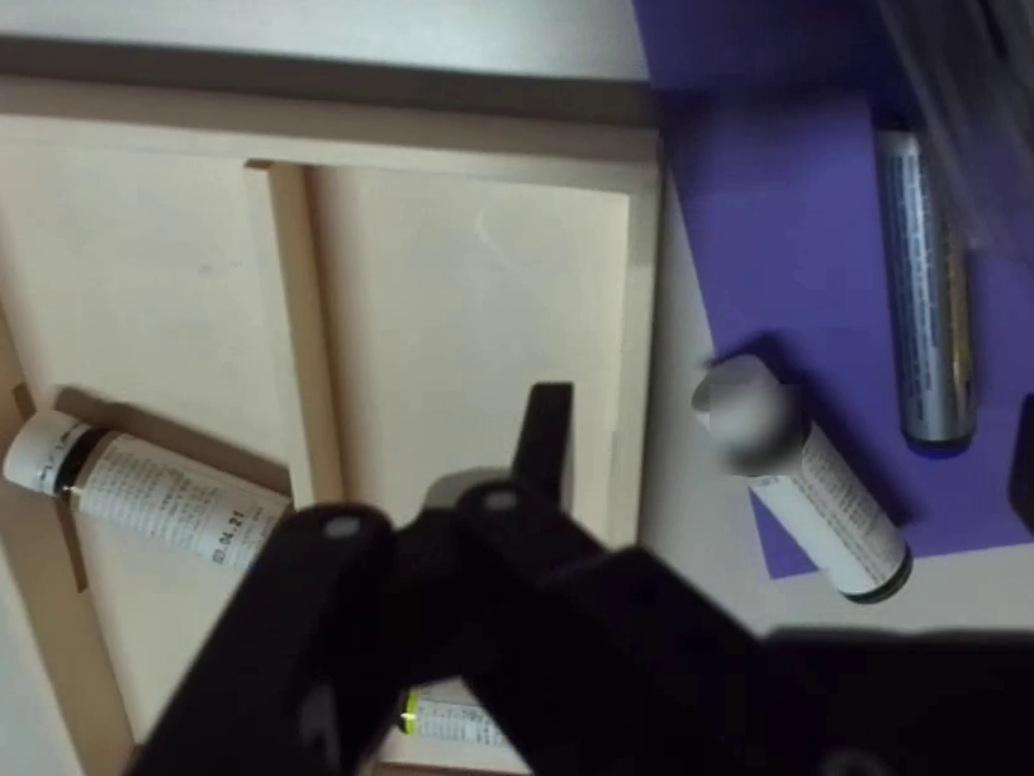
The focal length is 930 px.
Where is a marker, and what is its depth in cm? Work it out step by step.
Pixel: (931, 308)
Edge pixels: (887, 291), (968, 285)
Size in the image = √((968 − 887)² + (291 − 285)²) = 81 px
Real size ≈ 1.9 cm
Depth = focal length × real size ÷ size in the image = 930 × 1.9 ÷ 81 = 21.8 cm
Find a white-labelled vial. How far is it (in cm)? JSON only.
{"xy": [833, 516], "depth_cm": 24.1}
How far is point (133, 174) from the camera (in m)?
0.23
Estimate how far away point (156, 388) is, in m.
0.26
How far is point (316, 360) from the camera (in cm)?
24.4
